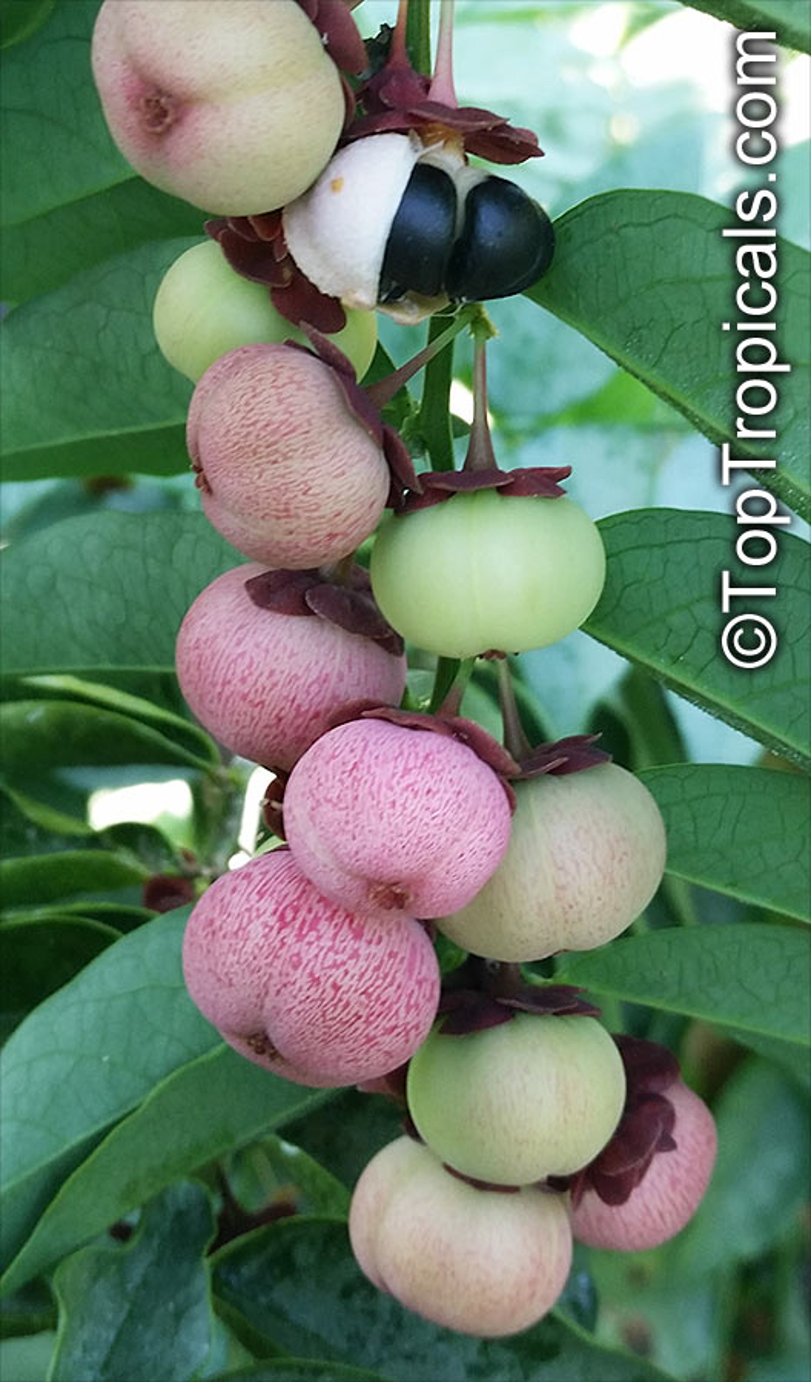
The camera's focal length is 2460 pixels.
Could you estimate how far the pale green fruit at 489,573 is from the camera? A rough figure will do. Answer: approximately 16 centimeters
